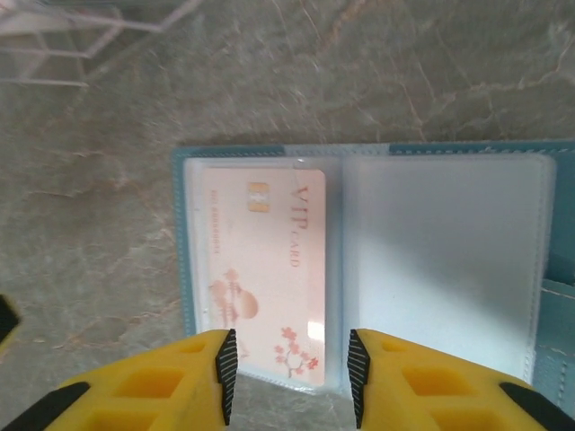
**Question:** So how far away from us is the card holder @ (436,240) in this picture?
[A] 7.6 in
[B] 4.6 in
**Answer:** B

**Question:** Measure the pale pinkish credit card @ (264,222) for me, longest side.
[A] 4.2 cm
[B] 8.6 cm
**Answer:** B

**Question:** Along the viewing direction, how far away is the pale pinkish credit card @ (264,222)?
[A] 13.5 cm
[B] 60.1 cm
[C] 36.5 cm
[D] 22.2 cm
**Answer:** A

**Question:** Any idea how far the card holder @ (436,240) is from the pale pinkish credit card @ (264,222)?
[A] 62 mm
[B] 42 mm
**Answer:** A

